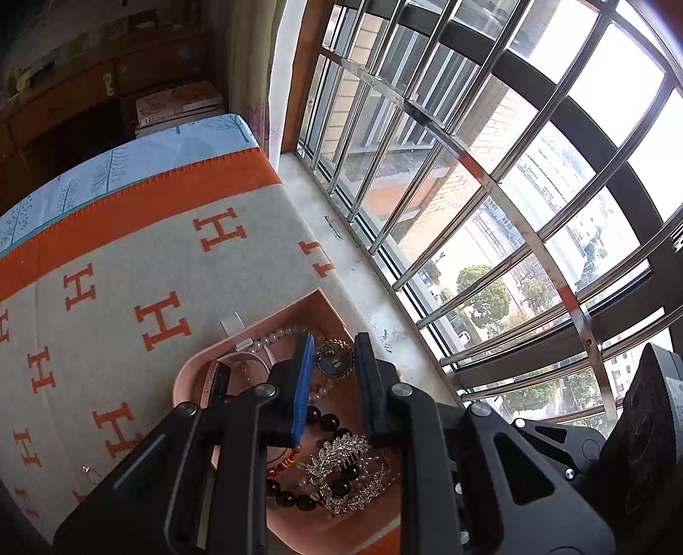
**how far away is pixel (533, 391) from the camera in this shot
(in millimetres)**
I'd estimate 420 millimetres.

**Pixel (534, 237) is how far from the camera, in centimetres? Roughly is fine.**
About 31 centimetres.

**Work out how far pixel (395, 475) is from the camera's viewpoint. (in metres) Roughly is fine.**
It's 0.17 metres away.

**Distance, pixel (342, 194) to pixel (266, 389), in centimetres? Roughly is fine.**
Around 77 centimetres, point to point.

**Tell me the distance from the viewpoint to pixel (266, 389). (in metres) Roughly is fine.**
Pixel (266, 389) sits about 0.08 metres away.

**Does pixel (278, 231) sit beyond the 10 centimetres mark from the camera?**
yes

